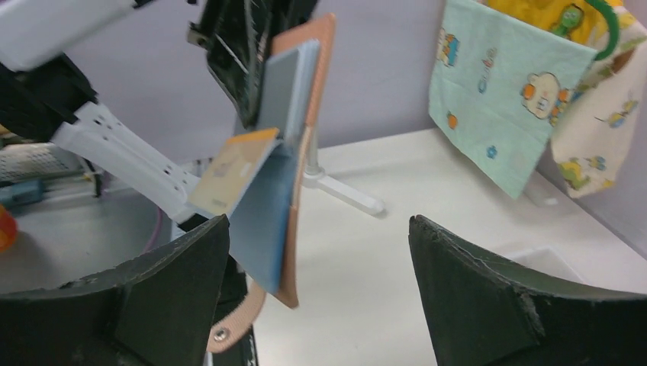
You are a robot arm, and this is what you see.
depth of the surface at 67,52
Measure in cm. 60.5cm.
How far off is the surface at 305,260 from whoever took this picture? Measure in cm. 60.1cm.
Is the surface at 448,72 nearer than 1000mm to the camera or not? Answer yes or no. Yes.
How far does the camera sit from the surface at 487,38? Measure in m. 0.604m.
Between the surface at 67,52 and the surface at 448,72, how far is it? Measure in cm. 76.5cm.
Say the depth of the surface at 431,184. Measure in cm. 75.0cm.
